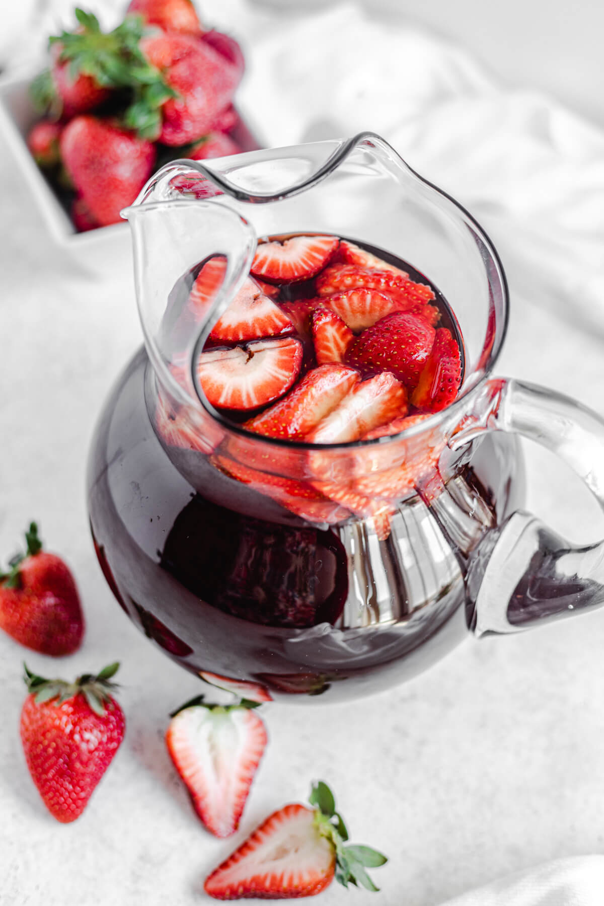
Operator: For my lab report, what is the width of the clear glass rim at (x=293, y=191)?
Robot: 8.1 cm
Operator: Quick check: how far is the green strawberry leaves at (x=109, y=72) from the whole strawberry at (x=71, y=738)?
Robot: 24.1 cm
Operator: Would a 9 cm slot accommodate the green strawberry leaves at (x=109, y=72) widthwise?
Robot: yes
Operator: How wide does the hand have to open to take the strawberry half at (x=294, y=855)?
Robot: 2.6 cm
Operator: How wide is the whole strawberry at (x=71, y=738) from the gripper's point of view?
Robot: 2.9 cm
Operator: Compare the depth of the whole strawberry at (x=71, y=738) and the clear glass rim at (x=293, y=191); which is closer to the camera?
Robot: the clear glass rim
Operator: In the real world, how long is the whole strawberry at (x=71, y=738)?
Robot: 4.1 cm
